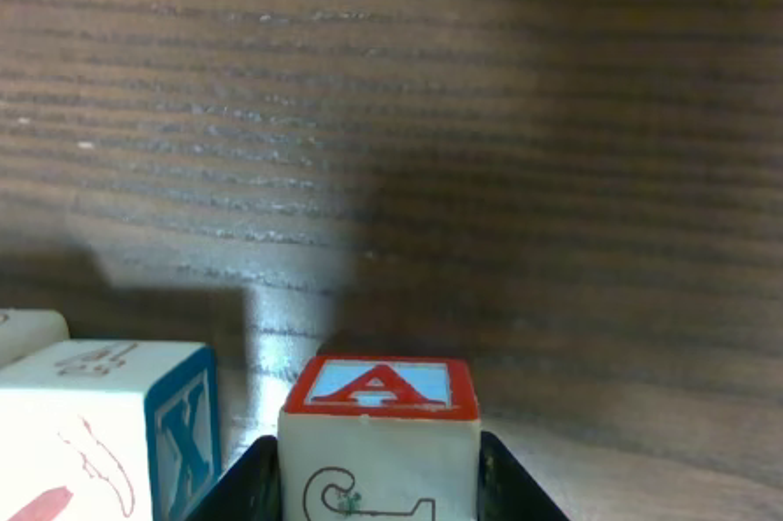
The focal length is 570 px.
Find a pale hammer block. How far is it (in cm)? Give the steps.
Pixel: (378, 420)
Endpoints: (281, 475), (476, 475)
Size in the image = 476 - 281 = 195 px
Physical size ~ 2.8 cm
Distance = focal length * physical size / size in the image = 570 * 2.8 / 195 = 8.2 cm
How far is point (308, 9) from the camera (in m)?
0.102
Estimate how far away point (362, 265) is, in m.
0.108
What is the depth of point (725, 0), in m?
0.096
